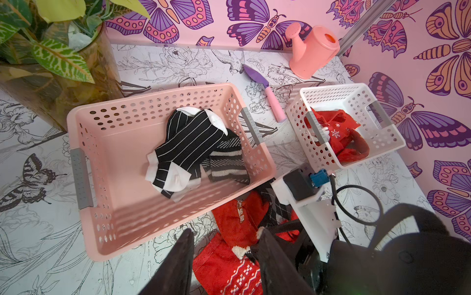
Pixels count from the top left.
Operator: The pink basket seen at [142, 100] — how far ahead of the fingertips along the approach axis in millimeters?
Robot: 236 mm
Operator: How far do the fingertips need to slide left or right to match up with the pink basket in millimeters?
Robot: left: 152 mm
